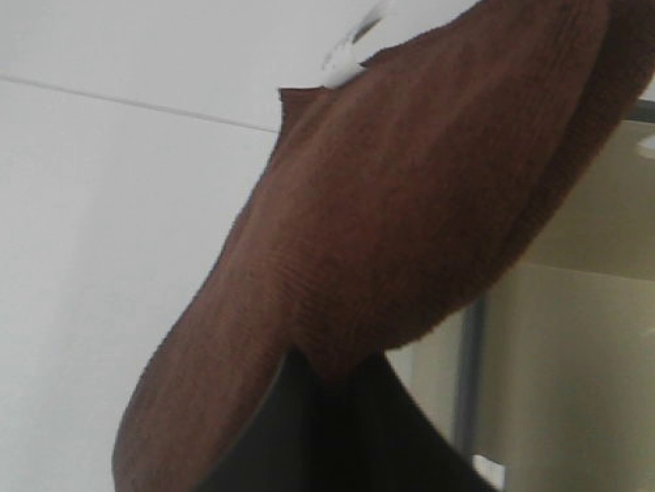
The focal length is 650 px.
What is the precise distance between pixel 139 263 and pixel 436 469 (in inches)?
16.54

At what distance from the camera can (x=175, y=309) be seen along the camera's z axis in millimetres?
465

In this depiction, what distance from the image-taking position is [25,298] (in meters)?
0.46

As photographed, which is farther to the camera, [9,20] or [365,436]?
[9,20]

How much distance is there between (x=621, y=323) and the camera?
475 millimetres

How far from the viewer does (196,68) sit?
0.52 metres

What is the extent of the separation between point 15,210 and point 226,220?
0.15 meters

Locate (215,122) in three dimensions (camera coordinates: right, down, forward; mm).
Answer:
(-87, -96, 504)

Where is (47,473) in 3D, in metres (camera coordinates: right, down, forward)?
(-0.182, 0.148, 0.434)

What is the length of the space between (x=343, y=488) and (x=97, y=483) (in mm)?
375

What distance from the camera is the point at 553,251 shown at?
45.9 cm

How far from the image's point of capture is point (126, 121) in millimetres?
500

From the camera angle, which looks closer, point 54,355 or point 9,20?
point 54,355

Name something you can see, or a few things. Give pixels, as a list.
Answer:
- towel (429, 185)

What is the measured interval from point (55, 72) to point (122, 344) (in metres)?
0.22

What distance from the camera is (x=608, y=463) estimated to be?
44.8cm

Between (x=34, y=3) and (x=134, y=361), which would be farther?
(x=34, y=3)

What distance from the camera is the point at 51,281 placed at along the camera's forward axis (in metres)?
0.47
